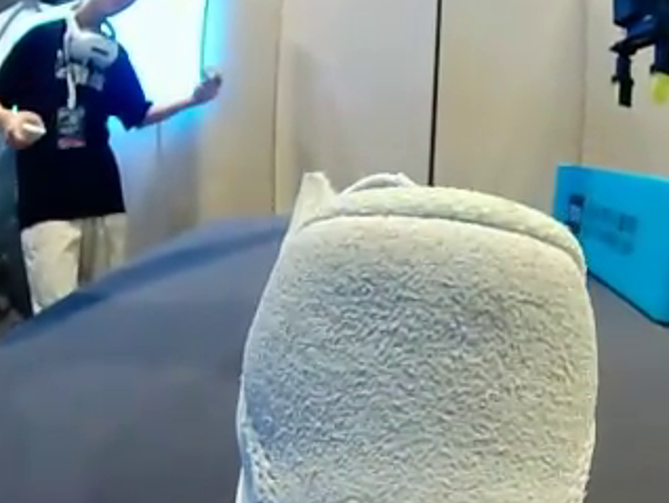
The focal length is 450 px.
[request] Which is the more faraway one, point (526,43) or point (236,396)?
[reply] point (526,43)
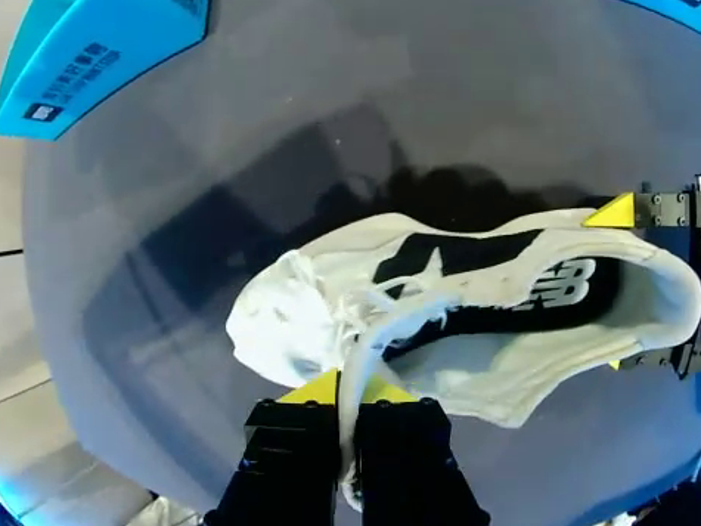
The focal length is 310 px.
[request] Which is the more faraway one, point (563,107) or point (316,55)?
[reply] point (316,55)
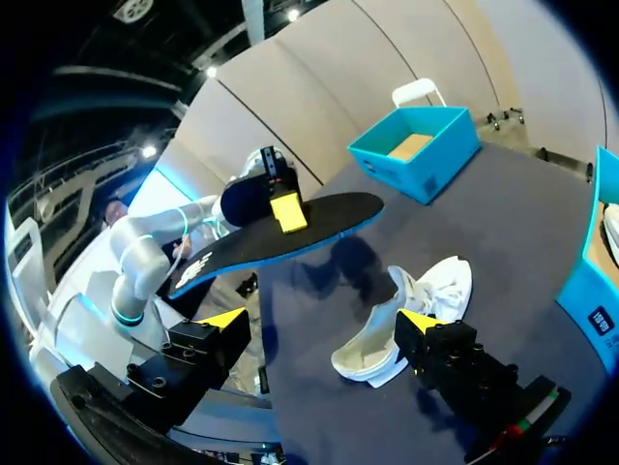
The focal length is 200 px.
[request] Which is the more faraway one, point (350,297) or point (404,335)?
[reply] point (350,297)
